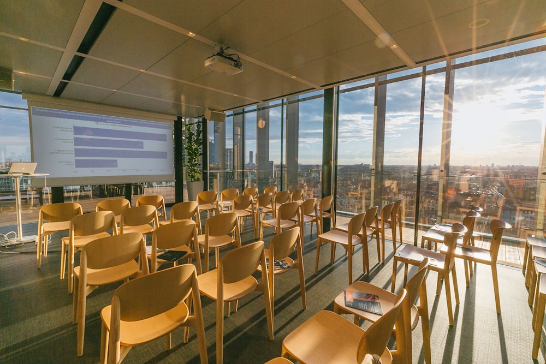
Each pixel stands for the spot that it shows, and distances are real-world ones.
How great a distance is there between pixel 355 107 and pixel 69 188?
23.3 feet

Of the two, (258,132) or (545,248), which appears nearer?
(545,248)

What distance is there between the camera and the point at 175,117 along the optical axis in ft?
23.4

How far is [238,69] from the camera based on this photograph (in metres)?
3.05

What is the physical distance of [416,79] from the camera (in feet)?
13.2

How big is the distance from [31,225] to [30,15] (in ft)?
16.6

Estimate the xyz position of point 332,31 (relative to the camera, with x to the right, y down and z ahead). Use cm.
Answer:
(66, -165, 250)

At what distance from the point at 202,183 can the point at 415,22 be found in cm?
652

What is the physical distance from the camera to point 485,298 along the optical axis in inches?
97.5

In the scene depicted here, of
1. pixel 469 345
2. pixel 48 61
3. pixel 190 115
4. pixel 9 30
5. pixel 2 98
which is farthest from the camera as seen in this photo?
pixel 190 115

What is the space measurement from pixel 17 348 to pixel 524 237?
580 centimetres

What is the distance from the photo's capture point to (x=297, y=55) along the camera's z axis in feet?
10.2

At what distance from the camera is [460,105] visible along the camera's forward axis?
3656 mm

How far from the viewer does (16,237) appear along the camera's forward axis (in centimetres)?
423

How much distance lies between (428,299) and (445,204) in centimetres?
202

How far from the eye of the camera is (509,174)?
3355mm

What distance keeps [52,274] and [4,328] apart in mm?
1072

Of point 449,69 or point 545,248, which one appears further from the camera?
point 449,69

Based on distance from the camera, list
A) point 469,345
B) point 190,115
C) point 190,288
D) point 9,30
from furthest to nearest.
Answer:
point 190,115 > point 9,30 > point 469,345 > point 190,288

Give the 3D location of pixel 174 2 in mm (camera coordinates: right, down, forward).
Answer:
(-874, -1602, 2037)

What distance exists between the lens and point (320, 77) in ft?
13.2

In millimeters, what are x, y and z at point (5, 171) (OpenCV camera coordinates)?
(-5703, -221, 4863)

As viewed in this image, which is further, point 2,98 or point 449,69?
point 2,98
